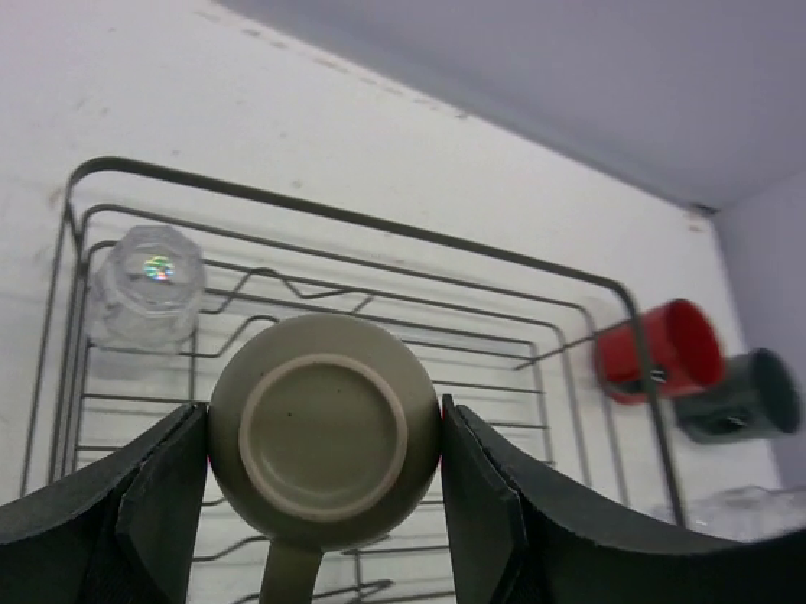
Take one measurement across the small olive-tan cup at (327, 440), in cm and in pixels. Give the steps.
Physical span ~ 6.2 cm
Opposite edges: (286, 319), (363, 545)
Span in the image = sqrt((363 - 286)**2 + (545 - 319)**2) = 239 px
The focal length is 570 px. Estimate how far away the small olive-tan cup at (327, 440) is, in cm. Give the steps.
Distance = focal length * physical span / span in the image = 570 * 6.2 / 239 = 14.8 cm
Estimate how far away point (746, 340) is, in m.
0.77
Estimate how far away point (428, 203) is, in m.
0.53
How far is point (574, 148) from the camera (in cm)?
69.0
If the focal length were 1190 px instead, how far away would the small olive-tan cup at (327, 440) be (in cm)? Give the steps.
Distance = focal length * physical span / span in the image = 1190 * 6.2 / 239 = 30.9 cm
